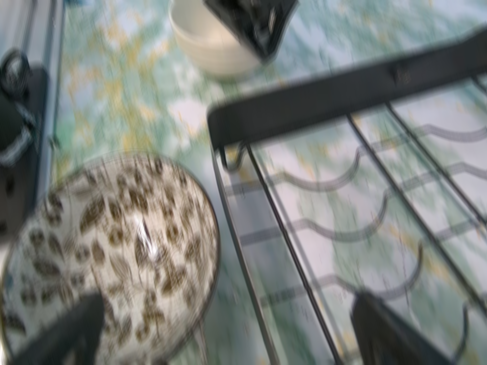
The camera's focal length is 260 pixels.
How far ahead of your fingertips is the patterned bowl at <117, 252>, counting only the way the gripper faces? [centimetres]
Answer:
around 7.7 cm
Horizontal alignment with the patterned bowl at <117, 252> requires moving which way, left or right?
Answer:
left
